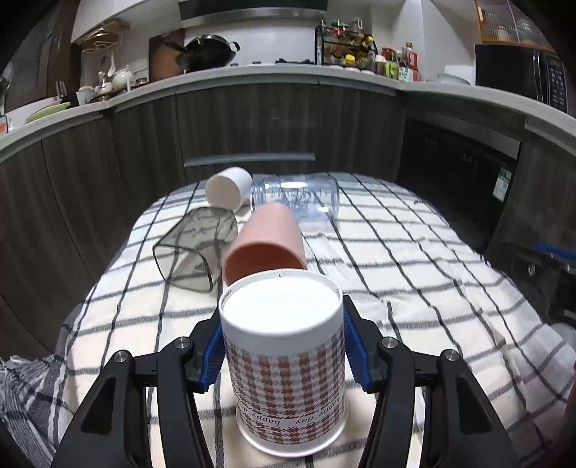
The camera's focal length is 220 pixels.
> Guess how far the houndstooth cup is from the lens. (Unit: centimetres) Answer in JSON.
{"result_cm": 7.1}
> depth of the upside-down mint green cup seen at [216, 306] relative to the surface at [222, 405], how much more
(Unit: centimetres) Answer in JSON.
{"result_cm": null}
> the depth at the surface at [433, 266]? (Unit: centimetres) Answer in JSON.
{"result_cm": 24.5}
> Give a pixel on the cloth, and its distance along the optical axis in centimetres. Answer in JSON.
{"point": [414, 288], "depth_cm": 21.8}
